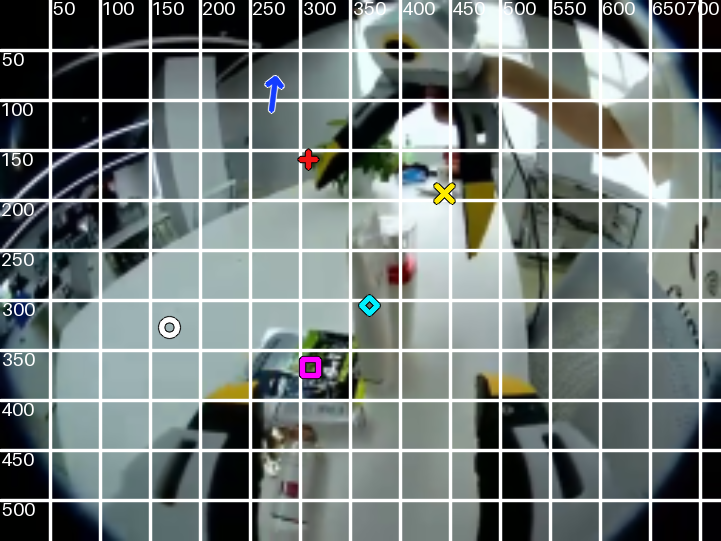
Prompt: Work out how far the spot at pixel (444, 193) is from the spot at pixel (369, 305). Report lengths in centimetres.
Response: 85.9 cm

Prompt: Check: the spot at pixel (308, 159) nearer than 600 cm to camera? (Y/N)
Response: Y

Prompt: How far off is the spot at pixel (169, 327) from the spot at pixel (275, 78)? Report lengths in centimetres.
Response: 319.5 cm

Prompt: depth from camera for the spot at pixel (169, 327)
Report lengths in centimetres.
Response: 32.5 cm

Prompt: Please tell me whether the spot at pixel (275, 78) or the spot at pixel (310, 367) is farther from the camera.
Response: the spot at pixel (275, 78)

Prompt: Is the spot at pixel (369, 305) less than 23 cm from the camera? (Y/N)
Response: Y

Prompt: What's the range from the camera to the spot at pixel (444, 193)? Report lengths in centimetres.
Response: 88.7 cm

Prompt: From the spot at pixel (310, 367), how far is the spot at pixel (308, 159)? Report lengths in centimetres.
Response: 283.1 cm

